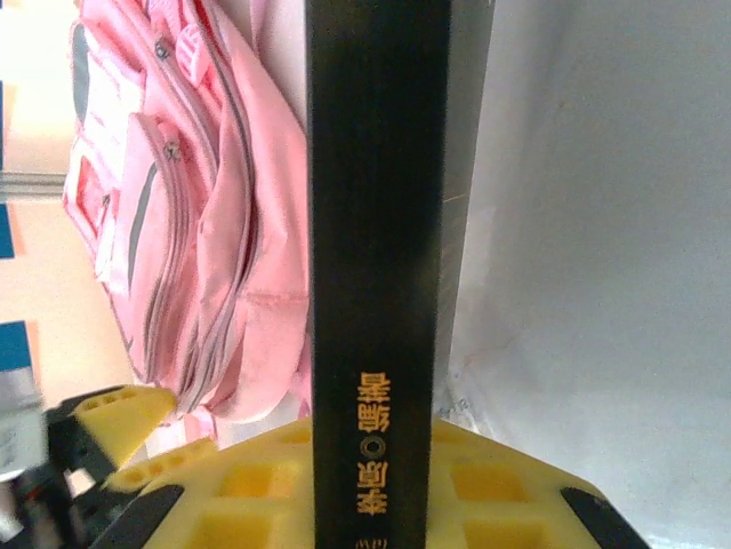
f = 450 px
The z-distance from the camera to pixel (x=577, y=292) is 6.8 inches.
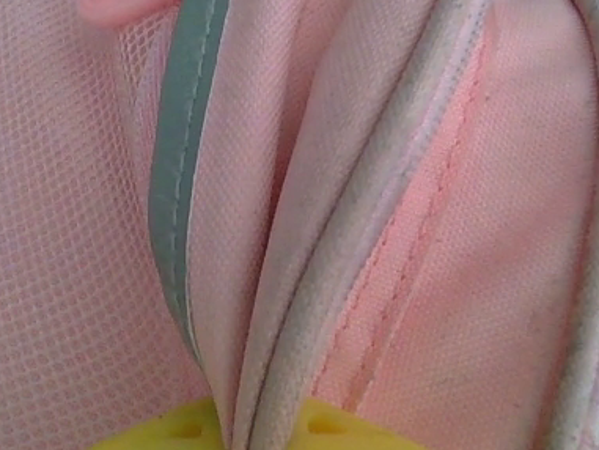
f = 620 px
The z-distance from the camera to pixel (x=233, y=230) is 3.4 inches.
